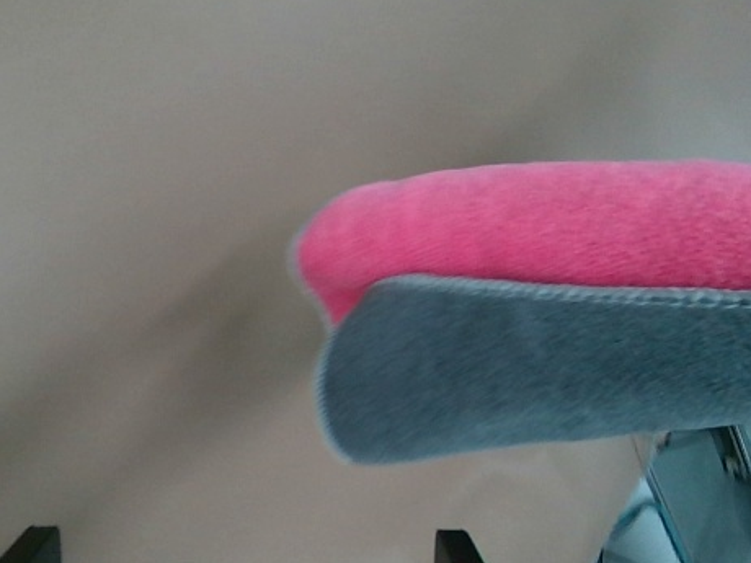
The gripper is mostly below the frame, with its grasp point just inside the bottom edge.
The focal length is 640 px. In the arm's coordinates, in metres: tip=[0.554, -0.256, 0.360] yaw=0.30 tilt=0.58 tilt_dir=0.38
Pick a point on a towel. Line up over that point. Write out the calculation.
Towel: at (565, 312)
Spot straight below the gripper: (5, 372)
Error right in the picture: about 0.180 m
Error up in the picture: about 0.049 m
Picture right, in the arm's axes = (cos(yaw), sin(yaw)) = (cos(0.30), sin(0.30)) = (0.955, 0.296)
Picture up, in the arm's axes = (-sin(yaw), cos(yaw)) = (-0.296, 0.955)
Move = error right * picture right + error up * picture up = 0.180 * (0.955, 0.296) + 0.049 * (-0.296, 0.955) = (0.157, 0.100) m
New position = tip + move = (0.554, -0.256) + (0.157, 0.100) = (0.711, -0.156) m
Length of the move = sqrt(0.157^2 + 0.100^2) = 0.186 m
Lined up before the move (within 0.02 m)? 0.186 >= 0.02, so no
